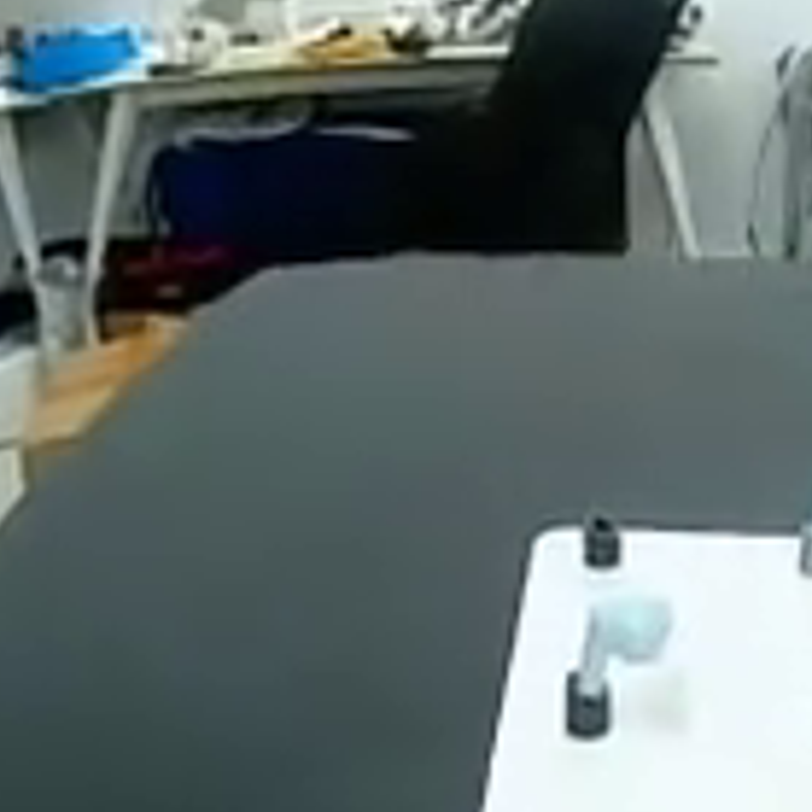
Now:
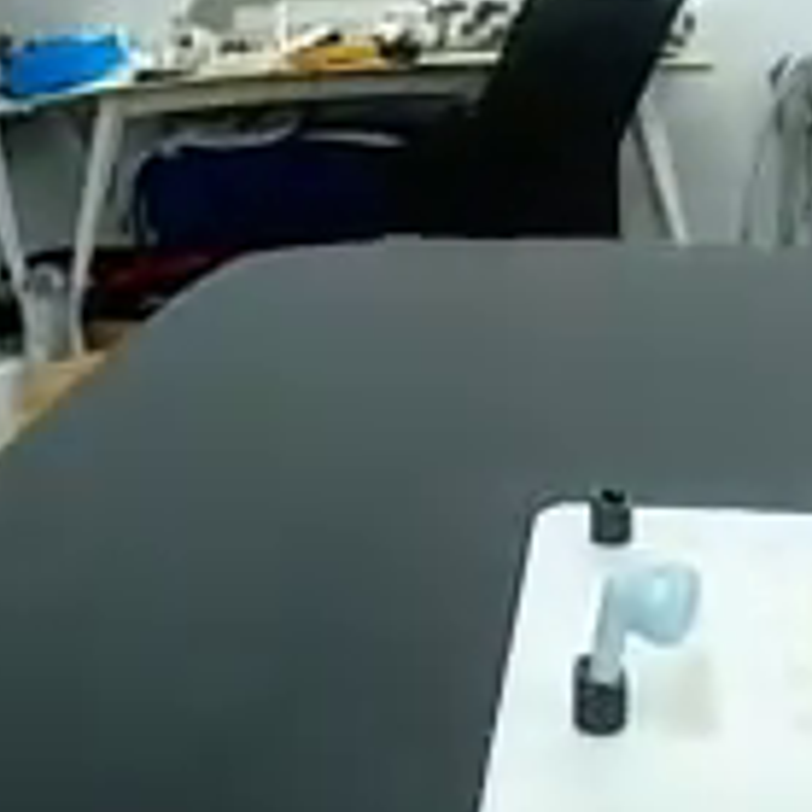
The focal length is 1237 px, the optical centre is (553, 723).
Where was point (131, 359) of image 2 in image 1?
[162, 380]
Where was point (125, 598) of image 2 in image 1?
[171, 615]
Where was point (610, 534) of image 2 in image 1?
[600, 558]
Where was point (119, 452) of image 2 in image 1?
[157, 474]
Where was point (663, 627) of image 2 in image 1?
[639, 649]
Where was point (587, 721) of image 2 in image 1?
[576, 727]
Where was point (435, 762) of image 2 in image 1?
[446, 762]
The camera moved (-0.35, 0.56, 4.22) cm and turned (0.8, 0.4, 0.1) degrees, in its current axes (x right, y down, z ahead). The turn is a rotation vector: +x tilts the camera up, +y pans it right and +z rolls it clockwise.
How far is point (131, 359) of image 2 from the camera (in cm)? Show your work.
Same point in image 1: (162, 380)
Lens distortion: too large to triangulate
Depth ≈ 47.5 cm
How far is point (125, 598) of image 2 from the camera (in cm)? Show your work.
Same point in image 1: (171, 615)
Lens distortion: too large to triangulate
Depth ≈ 29.9 cm
